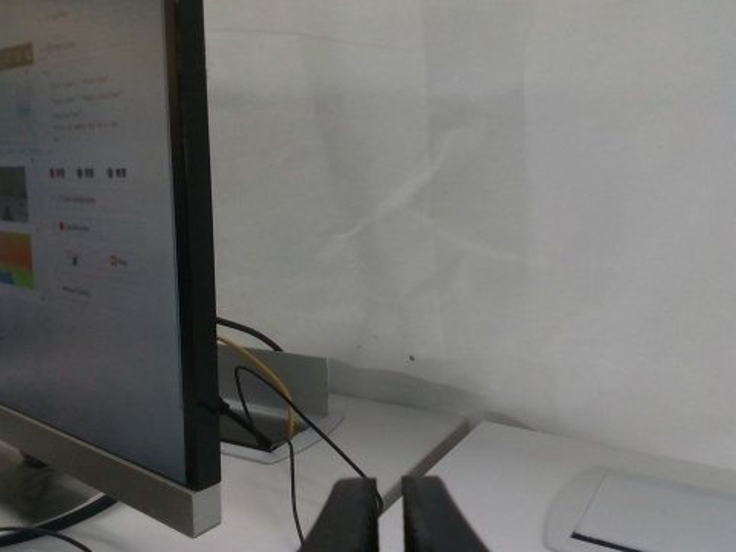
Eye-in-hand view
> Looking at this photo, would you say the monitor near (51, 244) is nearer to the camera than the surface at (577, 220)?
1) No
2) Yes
2)
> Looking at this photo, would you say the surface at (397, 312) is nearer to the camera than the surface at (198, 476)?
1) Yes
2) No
2)
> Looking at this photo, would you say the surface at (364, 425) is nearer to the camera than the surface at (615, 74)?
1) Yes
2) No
2)
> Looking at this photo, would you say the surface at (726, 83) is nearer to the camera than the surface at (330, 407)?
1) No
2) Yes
2)
